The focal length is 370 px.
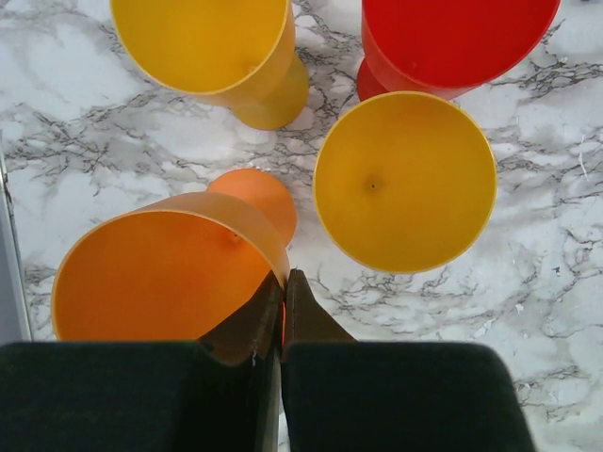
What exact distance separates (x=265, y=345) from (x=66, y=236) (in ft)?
1.20

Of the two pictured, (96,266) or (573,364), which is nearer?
(96,266)

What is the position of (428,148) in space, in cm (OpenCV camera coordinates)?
(7.0, -4.6, 20.8)

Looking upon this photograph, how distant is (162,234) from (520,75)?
31.5 centimetres

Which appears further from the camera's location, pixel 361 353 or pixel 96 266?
pixel 96 266

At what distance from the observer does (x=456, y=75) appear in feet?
0.70

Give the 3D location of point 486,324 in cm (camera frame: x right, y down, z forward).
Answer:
(16.9, 8.7, 34.1)

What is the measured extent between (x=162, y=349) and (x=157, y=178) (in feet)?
1.13

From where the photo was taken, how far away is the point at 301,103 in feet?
1.07

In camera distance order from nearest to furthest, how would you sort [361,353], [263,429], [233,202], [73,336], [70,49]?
[361,353], [263,429], [73,336], [233,202], [70,49]

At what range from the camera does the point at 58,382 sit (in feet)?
0.10

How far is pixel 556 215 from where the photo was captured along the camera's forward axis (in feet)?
1.06

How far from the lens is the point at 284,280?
0.13 m

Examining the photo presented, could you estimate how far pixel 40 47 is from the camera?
13.35 inches

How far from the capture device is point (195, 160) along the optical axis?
0.34 metres

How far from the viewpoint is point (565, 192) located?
31.9 cm

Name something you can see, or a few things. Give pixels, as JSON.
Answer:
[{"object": "orange wine glass", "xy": [170, 273]}]

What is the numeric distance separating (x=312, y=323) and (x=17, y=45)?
16.40 inches
